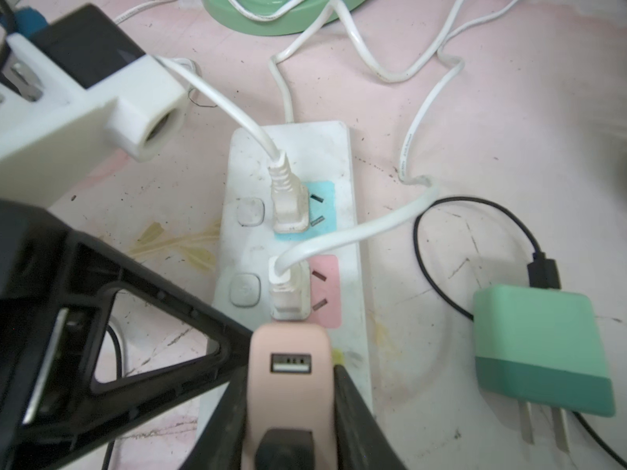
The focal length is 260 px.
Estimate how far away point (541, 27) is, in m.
0.213
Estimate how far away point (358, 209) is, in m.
0.175
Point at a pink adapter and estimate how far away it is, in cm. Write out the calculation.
Pixel: (288, 349)
Edges: (246, 395), (334, 395)
Size in the image = 334 - 246 = 88 px
Real size ≈ 2.7 cm
Depth = focal length * real size / size in the image = 260 * 2.7 / 88 = 8.0 cm
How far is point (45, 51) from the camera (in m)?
0.093
